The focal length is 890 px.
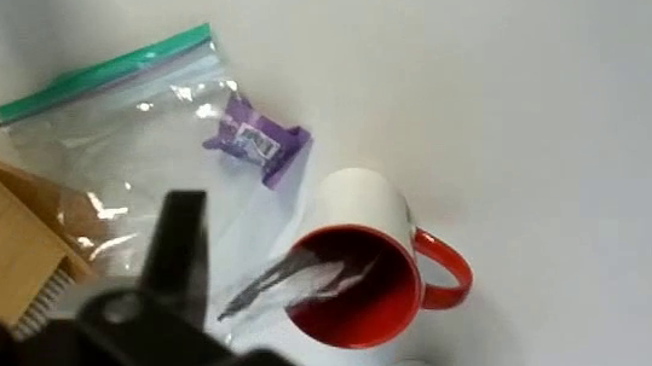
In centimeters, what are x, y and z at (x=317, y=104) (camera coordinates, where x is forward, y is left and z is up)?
(62.1, 0.6, 5.6)

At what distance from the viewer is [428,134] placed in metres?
0.624

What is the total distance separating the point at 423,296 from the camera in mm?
560

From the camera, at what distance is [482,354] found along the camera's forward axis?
0.693 m

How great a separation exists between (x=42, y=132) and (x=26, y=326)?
0.484 feet

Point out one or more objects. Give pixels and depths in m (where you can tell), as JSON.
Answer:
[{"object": "clear bag", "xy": [137, 120]}, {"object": "purple wrapper", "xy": [258, 140], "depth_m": 0.614}]

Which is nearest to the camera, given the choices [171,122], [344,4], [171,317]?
[171,317]

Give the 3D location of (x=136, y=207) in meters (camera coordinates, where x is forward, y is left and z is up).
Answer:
(0.652, 0.141, -0.018)

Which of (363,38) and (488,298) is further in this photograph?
(488,298)

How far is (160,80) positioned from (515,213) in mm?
269

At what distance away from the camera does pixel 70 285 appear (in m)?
0.641

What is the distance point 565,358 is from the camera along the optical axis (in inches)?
27.13

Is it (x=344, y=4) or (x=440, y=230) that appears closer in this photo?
(x=344, y=4)

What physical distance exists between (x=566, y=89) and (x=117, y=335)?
1.756 ft

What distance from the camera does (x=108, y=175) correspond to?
0.646 metres

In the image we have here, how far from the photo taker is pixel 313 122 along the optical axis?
2.058 ft

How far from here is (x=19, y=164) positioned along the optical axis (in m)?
0.650

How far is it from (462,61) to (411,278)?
15.3 cm
